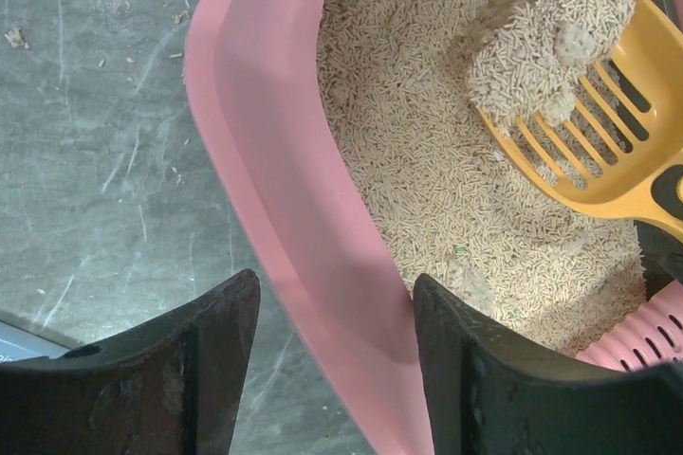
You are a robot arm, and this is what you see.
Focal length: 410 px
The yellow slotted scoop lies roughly two hundred six millimetres from the fingertips.
